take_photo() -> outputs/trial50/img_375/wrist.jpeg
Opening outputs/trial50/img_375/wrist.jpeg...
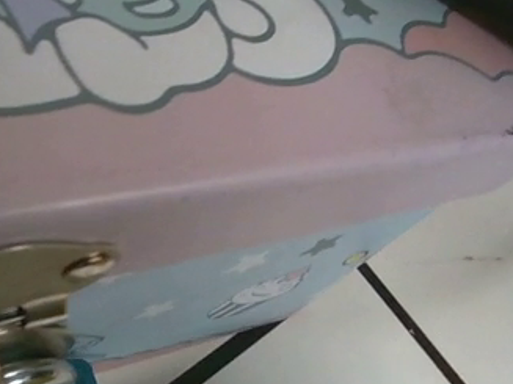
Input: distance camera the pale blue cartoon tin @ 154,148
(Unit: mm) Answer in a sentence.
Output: Its depth is about 52 mm.
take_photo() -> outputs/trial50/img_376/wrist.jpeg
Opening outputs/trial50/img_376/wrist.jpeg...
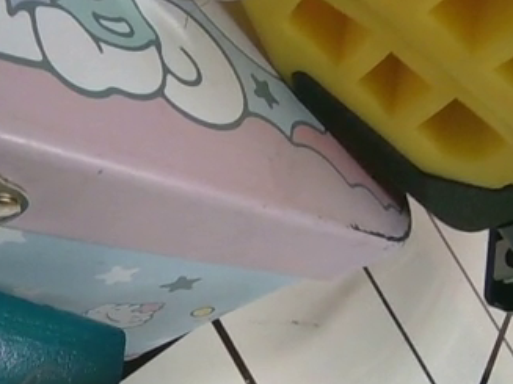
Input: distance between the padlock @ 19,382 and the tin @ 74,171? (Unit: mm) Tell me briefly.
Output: About 32 mm.
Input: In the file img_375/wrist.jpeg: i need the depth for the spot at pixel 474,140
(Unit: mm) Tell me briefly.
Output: About 75 mm from the camera.
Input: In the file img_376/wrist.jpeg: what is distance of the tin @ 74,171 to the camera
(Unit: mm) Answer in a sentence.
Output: I'd estimate 65 mm.
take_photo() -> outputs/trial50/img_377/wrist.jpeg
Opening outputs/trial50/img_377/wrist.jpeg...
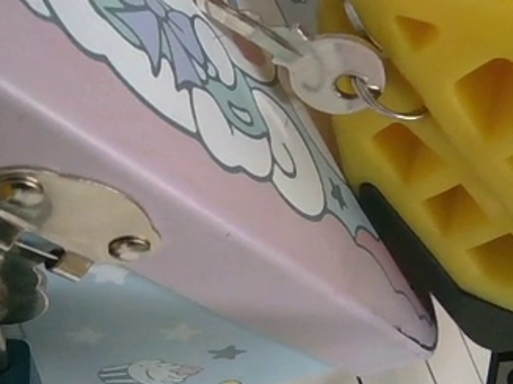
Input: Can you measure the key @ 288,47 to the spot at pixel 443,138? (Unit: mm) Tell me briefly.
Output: 27 mm
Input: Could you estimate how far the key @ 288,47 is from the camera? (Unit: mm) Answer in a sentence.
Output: It's roughly 92 mm from the lens.
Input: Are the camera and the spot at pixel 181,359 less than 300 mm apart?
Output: Yes.
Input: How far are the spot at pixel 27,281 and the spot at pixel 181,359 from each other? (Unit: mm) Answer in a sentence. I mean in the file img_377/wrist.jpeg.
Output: It comes to 41 mm.
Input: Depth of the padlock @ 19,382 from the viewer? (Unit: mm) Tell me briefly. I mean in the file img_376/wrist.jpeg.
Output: Close to 77 mm.
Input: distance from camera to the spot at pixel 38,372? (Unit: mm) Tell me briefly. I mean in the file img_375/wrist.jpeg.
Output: Depth: 80 mm.
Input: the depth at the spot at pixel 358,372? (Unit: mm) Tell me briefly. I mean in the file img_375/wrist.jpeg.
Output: 143 mm or so.
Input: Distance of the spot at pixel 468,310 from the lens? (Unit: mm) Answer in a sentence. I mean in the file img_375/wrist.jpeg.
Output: It's roughly 169 mm from the lens.
